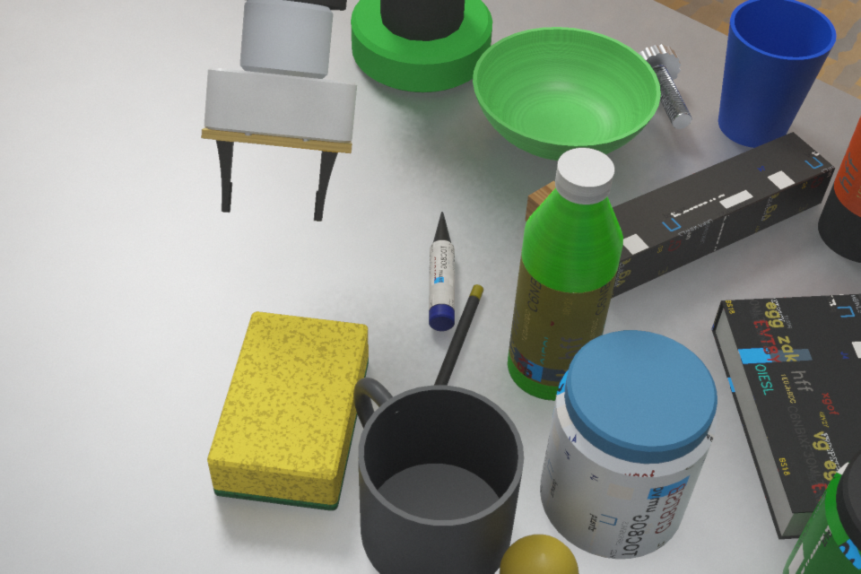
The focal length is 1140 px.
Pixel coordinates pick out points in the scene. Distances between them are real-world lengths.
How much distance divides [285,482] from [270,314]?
0.12 m

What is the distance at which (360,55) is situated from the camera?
91.1 centimetres

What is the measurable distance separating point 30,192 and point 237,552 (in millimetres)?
336

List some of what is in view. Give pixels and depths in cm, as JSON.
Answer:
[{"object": "bowl", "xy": [565, 91], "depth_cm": 90.7}, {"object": "cup", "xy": [767, 78], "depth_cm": 81.9}]

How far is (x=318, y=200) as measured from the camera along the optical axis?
2.266 feet

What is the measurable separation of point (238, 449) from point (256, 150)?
0.29 m

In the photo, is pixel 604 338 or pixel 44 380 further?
pixel 44 380

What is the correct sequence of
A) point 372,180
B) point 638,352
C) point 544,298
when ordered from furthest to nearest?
1. point 372,180
2. point 544,298
3. point 638,352

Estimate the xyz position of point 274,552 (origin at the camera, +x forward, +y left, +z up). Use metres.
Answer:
(0.639, 0.087, -0.149)

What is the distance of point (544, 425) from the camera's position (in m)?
0.70

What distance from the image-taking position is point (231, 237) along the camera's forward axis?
2.622 feet

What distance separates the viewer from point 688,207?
779 mm

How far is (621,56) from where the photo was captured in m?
0.89

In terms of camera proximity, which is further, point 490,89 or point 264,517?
point 490,89

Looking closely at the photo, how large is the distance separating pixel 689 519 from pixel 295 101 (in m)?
0.33

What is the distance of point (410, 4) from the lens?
872 millimetres

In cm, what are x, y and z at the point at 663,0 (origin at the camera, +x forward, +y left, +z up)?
(213.9, -43.6, 53.7)

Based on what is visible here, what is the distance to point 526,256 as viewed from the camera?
0.64m
